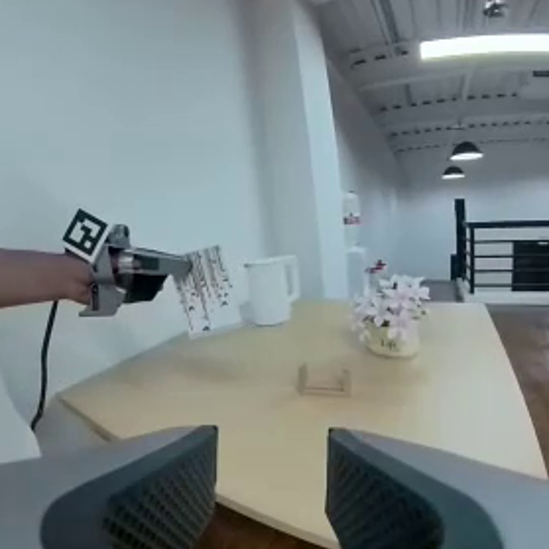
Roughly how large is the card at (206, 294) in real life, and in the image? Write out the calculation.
Real span ≈ 12.3 cm
Endpoints: (196, 253), (216, 329)
Apparent span = √((216 - 196)² + (329 - 253)²) = 79 px
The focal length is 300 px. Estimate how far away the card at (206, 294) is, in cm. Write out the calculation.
Distance = focal length · real span / apparent span = 300 · 12.3 / 79 = 46.7 cm
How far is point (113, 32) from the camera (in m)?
0.731
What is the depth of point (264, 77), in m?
1.464
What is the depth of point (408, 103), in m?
4.210
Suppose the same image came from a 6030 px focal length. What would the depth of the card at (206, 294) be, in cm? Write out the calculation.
Distance = focal length · real span / apparent span = 6030 · 12.3 / 79 = 938.8 cm
